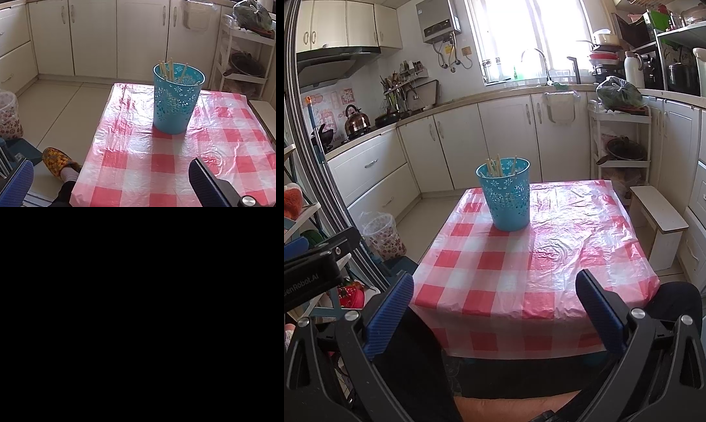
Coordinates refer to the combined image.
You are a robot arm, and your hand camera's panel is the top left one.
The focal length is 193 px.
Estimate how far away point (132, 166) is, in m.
0.41
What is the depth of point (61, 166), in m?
0.88
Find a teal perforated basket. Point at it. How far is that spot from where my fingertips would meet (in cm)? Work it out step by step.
Where the fingertips would meet: pixel (110, 155), depth ~ 13.1 cm
Teal perforated basket: pixel (177, 99), depth ~ 42.9 cm
Forward = object depth - fingertip depth = 42.9 - 13.1 = 29.8 cm
Right of the fingertips ~ 15.6 cm
Down from the fingertips ~ -5.0 cm
Distance = sqrt(forward**2 + right**2 + down**2) = sqrt(29.8**2 + 15.6**2 + (-5.0)**2) = 34.0 cm
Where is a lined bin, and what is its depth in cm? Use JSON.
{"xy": [1, 115], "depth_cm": 93.8}
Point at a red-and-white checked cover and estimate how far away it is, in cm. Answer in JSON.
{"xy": [177, 171], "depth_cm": 39.7}
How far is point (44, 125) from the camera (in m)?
1.24
